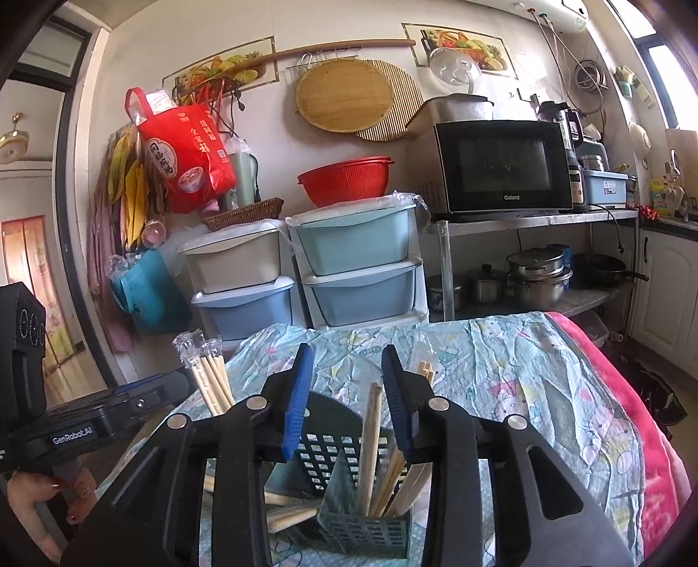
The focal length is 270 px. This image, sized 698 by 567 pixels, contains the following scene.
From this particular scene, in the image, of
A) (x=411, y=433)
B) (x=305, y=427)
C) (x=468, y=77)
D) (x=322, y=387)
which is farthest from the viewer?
(x=468, y=77)

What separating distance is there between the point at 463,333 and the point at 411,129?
0.74 meters

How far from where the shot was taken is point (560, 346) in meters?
0.36

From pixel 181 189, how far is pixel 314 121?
1.770ft

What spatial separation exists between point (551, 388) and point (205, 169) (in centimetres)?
104.7

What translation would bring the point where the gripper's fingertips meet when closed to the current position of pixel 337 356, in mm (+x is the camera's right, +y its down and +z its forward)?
(-20, 106, 411)

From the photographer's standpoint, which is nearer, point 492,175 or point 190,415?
point 190,415

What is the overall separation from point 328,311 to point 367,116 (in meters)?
0.72

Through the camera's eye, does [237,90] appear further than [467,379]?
Yes

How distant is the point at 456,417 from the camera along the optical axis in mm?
68

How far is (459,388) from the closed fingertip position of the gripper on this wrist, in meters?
0.32

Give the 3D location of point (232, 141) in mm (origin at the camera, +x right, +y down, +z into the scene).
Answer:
(-431, -552, 842)

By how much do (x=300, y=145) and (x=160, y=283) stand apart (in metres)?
0.78

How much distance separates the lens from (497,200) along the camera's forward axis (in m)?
0.60

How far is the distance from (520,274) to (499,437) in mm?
911

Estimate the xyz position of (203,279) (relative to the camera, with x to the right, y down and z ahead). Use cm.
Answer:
(-43.6, -2.2, 73.3)

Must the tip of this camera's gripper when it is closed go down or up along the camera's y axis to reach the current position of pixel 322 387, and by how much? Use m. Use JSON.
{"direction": "down", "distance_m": 0.138}

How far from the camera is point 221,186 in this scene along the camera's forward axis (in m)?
0.81

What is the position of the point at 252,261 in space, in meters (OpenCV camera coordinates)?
(-0.262, -0.073, 0.717)

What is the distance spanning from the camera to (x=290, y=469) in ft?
0.63

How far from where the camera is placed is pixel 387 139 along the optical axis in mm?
906

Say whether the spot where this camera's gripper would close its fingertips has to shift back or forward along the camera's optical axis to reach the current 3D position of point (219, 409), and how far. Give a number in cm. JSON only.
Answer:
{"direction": "forward", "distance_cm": 7.0}

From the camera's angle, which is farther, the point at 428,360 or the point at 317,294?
the point at 317,294

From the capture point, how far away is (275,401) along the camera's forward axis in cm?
7.9

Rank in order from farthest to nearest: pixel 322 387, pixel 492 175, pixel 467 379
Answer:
1. pixel 492 175
2. pixel 322 387
3. pixel 467 379

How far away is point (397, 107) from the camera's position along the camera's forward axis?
2.832 feet

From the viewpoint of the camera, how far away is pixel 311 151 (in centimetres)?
92.4
